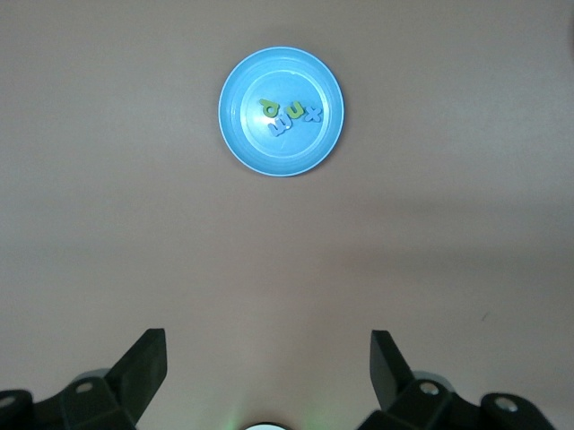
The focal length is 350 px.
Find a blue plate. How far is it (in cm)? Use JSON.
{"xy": [282, 111], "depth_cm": 56.7}
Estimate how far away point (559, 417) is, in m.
0.64
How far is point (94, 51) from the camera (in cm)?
57.3
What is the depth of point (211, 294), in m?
0.64
